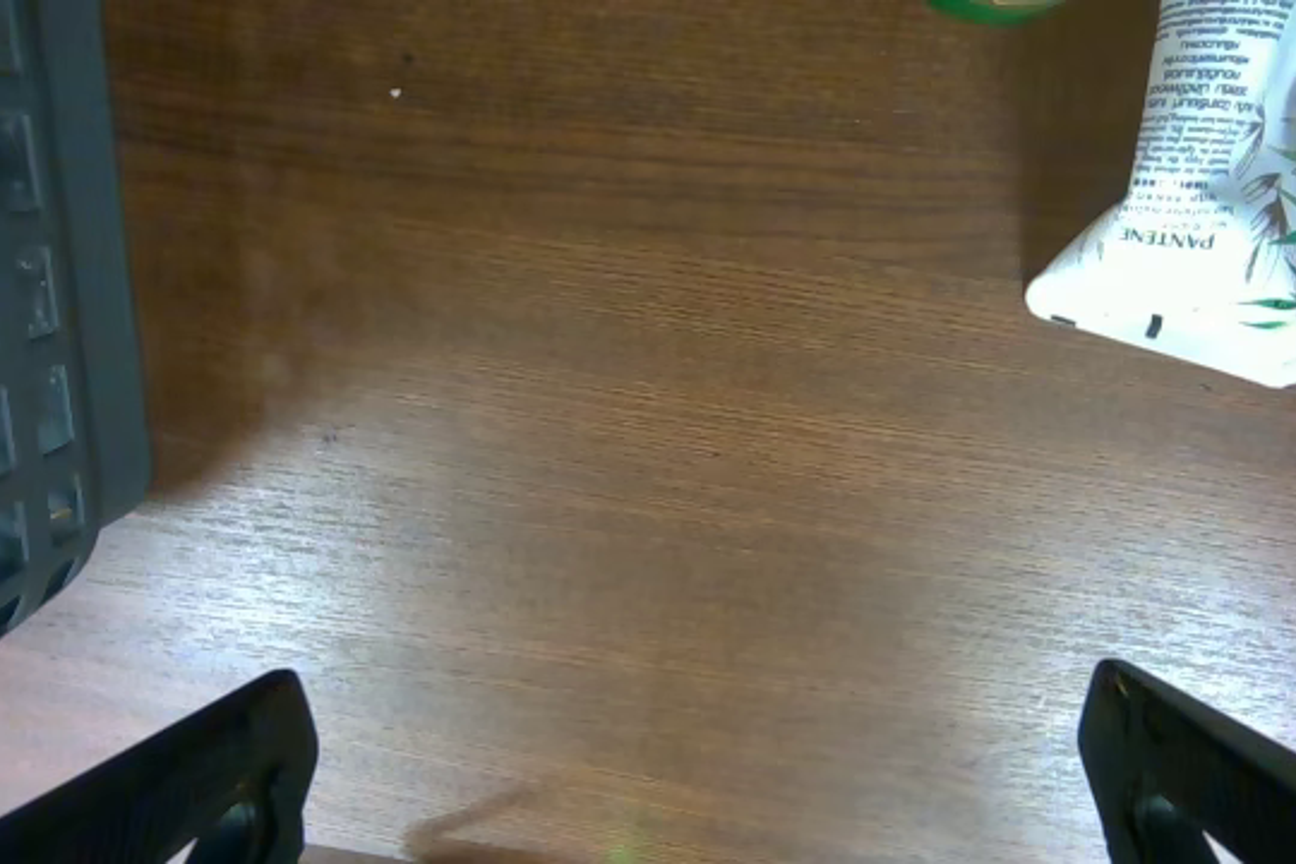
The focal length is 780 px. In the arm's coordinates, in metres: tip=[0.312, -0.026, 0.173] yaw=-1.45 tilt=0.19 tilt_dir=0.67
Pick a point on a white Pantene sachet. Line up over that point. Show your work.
White Pantene sachet: pixel (1177, 277)
Where the gripper would land: (753, 378)
Offset right in the image: about 0.113 m
Offset up in the image: about 0.042 m
Image right, in the arm's axes = (cos(yaw), sin(yaw)) = (cos(-1.45), sin(-1.45)) = (0.121, -0.993)
Image up, in the arm's axes = (-sin(yaw), cos(yaw)) = (0.993, 0.121)
Move = offset right * image right + offset up * image up = 0.113 * (0.121, -0.993) + 0.042 * (0.993, 0.121) = (0.055, -0.107) m
New position = tip + move = (0.312, -0.026) + (0.055, -0.107) = (0.367, -0.133) m
Length of the move = sqrt(0.055^2 + (-0.107)^2) = 0.120 m
Lined up before moving (within 0.02 m)? 0.120 >= 0.02, so no
